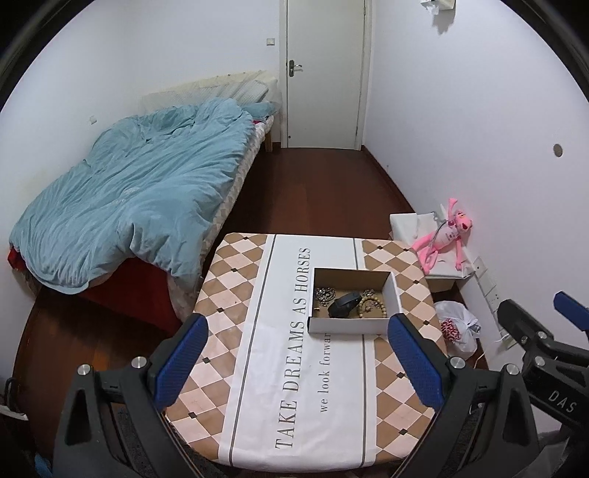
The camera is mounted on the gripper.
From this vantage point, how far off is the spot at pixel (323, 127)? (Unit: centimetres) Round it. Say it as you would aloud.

Two hundred twenty-six centimetres

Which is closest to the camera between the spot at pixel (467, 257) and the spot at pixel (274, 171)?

The spot at pixel (467, 257)

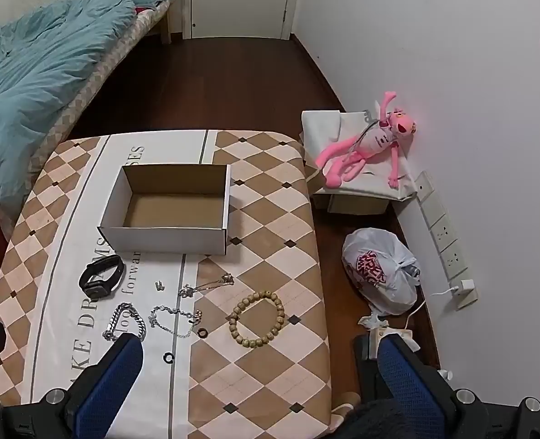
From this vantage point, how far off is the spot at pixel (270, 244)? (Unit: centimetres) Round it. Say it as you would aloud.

Forty-three centimetres

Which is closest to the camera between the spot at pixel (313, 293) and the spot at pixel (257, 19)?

The spot at pixel (313, 293)

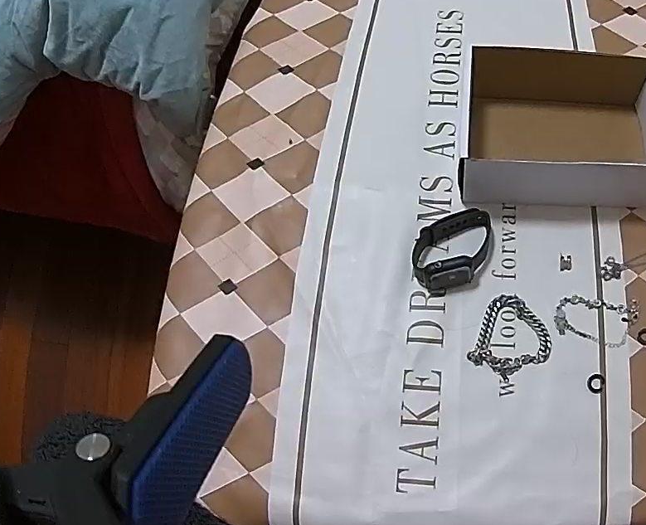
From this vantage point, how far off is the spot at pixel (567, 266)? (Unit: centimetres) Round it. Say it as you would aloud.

Thirty-eight centimetres

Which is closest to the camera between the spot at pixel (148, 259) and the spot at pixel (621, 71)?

The spot at pixel (621, 71)

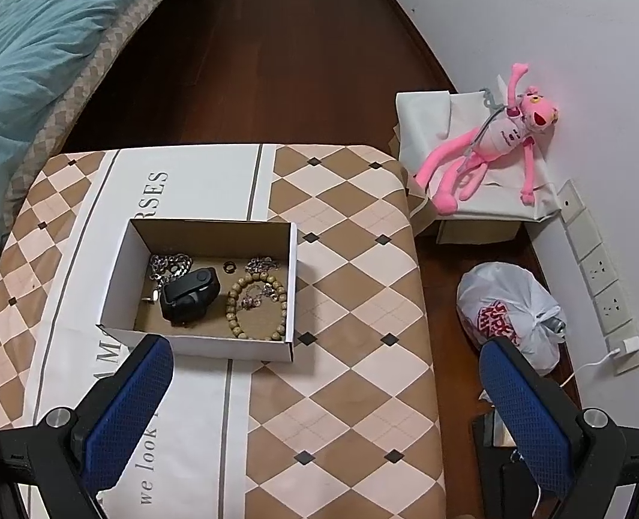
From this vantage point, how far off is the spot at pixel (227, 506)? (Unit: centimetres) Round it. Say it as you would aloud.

Twenty-eight centimetres

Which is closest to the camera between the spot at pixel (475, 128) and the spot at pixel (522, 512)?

The spot at pixel (522, 512)

